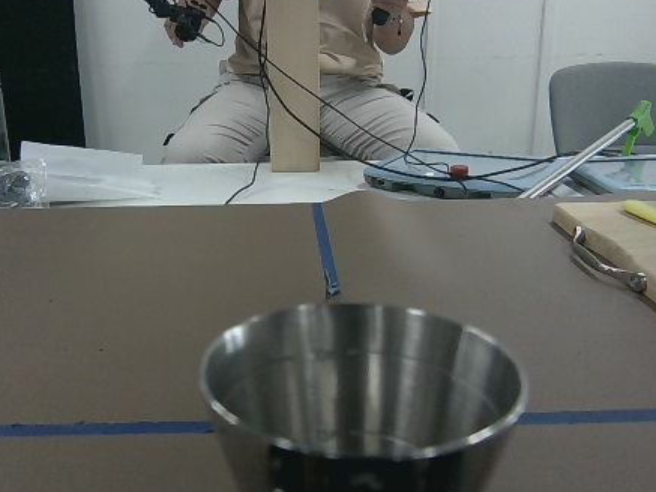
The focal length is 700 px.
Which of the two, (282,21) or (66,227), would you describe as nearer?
(66,227)

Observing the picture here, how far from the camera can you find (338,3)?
169.7 cm

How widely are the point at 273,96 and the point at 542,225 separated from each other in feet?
2.412

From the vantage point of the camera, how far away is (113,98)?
2.504 m

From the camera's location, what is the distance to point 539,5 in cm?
256.6

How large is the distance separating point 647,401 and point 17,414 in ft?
1.039

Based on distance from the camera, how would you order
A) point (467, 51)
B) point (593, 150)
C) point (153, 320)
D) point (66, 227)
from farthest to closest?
1. point (467, 51)
2. point (593, 150)
3. point (66, 227)
4. point (153, 320)

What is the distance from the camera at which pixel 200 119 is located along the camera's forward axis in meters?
1.543

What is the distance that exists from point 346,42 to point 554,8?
4.016 feet

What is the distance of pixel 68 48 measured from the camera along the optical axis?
2.329 m

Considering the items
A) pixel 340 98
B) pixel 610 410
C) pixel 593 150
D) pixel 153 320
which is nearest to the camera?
pixel 610 410

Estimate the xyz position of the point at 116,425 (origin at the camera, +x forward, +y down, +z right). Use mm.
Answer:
(338, 87, -103)

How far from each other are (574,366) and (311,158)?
955 mm

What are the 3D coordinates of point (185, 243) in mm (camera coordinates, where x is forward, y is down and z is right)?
(595, -2, -123)

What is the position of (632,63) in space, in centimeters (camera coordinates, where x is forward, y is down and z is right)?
(210.3, -54.2, 90.2)

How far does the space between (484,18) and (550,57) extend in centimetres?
29.4

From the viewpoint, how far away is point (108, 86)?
8.166ft

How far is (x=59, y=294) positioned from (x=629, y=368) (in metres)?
0.371

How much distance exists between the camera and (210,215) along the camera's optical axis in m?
0.678

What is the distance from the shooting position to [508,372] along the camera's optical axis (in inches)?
9.93

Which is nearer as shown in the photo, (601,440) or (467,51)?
(601,440)

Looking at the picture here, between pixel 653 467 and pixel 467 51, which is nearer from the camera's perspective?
pixel 653 467

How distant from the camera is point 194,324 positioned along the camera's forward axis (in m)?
0.444
